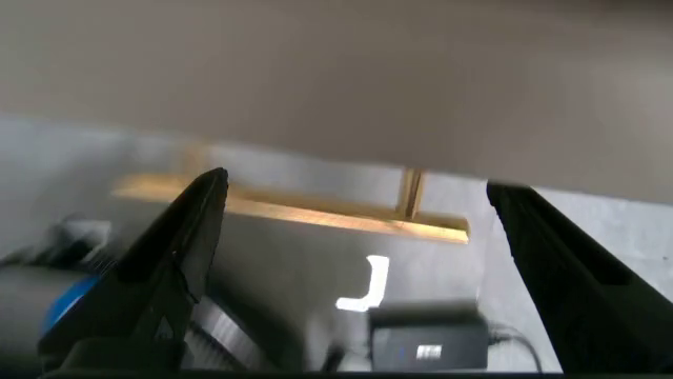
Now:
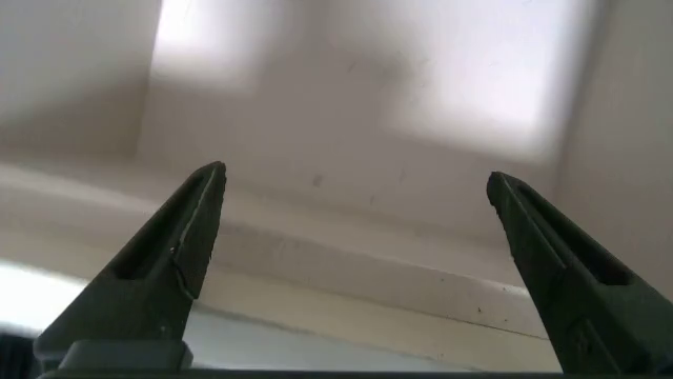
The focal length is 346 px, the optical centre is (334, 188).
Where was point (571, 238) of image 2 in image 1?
on the gripper
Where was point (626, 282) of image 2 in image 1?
on the gripper
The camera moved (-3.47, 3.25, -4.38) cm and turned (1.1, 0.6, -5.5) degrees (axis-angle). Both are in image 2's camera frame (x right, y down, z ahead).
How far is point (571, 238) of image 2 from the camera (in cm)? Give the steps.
Match in image 1: it moves with the camera, so can't triangulate
Depth by eye ≈ 9.4 cm
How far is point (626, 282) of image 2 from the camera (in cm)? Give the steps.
Match in image 1: it moves with the camera, so can't triangulate
Depth by eye ≈ 8.1 cm
